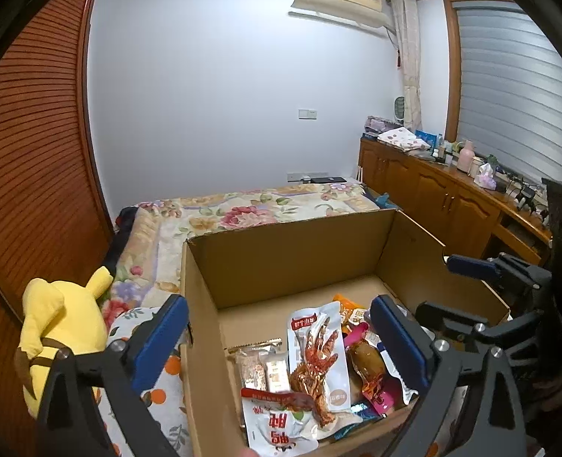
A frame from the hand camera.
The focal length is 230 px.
Depth estimate for the white wall at (223, 108), please. In centimetres, please. Answer n/a if you can't see it.
That's 163 centimetres.
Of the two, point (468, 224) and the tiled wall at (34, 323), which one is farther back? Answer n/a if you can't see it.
n/a
Locate the box and estimate the distance from the camera (centimetres). Answer n/a if you can't see it.
(293, 260), 30 centimetres
So which is further, point (309, 287) or point (194, 155)?
My answer is point (194, 155).
From the camera, how far is point (239, 194)? In centimetres, please.
It's 131 centimetres away.
